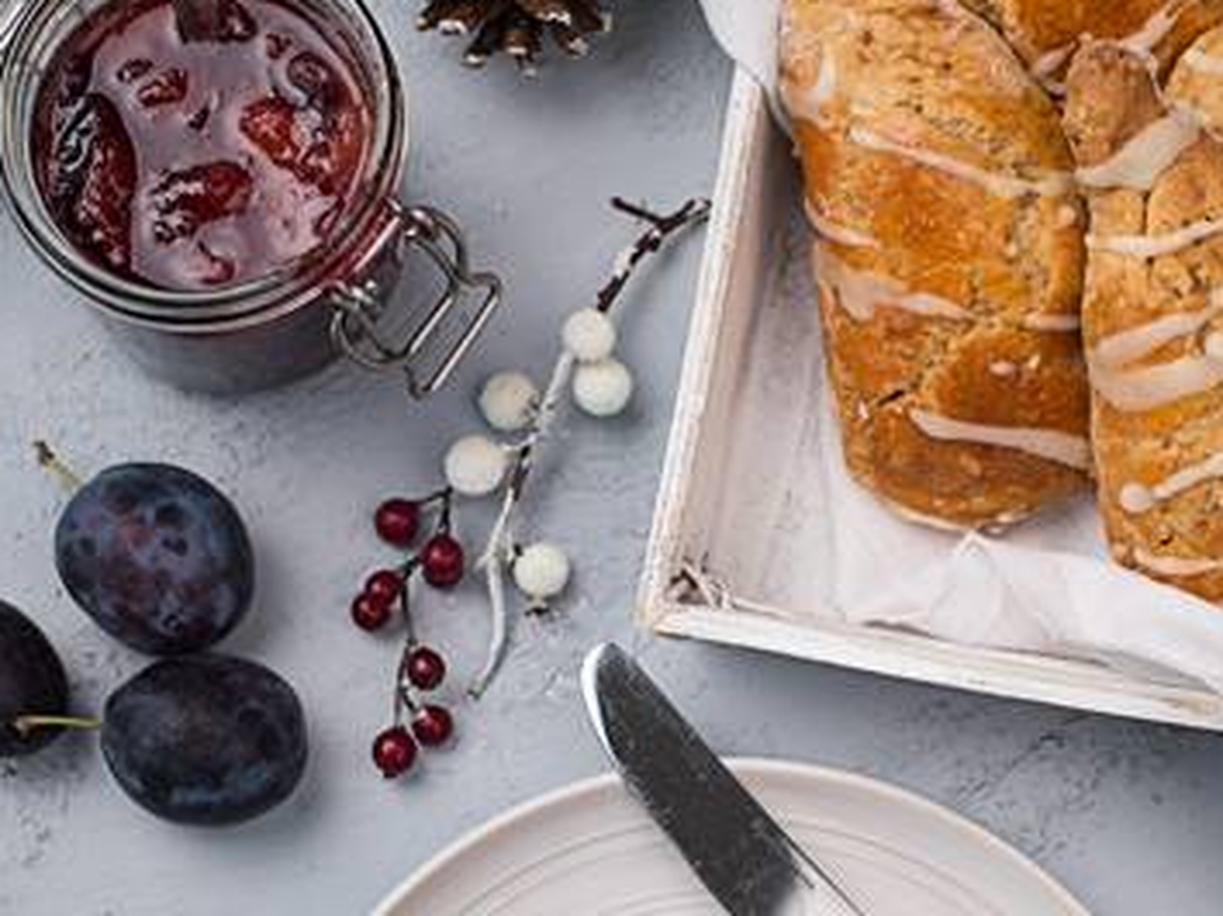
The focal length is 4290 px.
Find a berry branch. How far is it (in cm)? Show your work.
Location: (509, 482)
Endpoints: (378, 765), (654, 212)
Size in pixels = √((654 - 378)² + (765 - 212)²) = 618 px
True size ≈ 13.4 cm
Depth = focal length · true size / size in pixels = 4290 · 13.4 / 618 = 93.0 cm
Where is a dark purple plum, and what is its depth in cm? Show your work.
Location: (205, 737)
Endpoints: (101, 734), (305, 744)
Size in pixels = √((305 - 101)² + (744 - 734)²) = 204 px
True size ≈ 4.3 cm
Depth = focal length · true size / size in pixels = 4290 · 4.3 / 204 = 90.4 cm
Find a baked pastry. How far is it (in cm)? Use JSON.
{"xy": [934, 247], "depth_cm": 86.5}
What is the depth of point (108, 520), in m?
0.904
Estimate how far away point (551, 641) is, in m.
0.934
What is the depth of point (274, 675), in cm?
91.9
